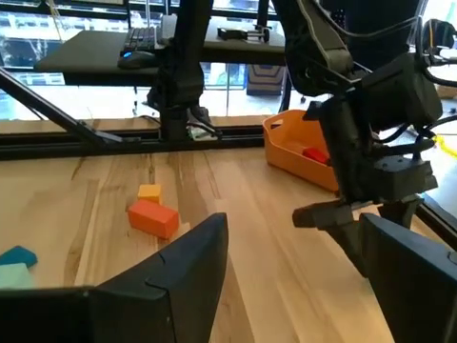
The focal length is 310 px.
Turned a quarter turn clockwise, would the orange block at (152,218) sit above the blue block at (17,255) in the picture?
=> no
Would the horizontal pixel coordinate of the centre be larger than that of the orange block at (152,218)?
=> yes
